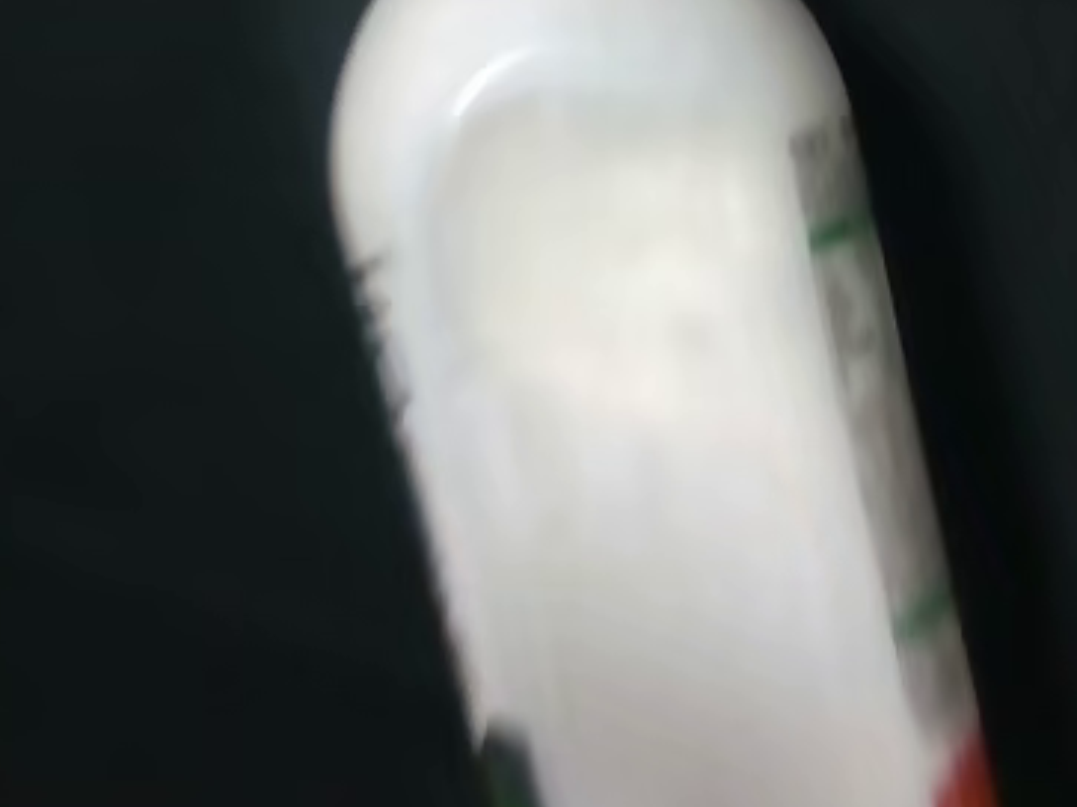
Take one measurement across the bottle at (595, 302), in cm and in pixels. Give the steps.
Physical span ≈ 4.9 cm
Opposite edges: (377, 351), (878, 239)
Span in pixels = √((878 − 377)² + (351 − 239)²) = 513 px
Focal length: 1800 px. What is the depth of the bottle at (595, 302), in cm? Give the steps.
Depth = focal length × physical span ÷ span in pixels = 1800 × 4.9 ÷ 513 = 17.2 cm
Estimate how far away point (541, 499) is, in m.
0.165
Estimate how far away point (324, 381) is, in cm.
20.8
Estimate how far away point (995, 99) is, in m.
0.201
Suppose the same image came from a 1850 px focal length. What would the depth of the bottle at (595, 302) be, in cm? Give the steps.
Depth = focal length × physical span ÷ span in pixels = 1850 × 4.9 ÷ 513 = 17.7 cm
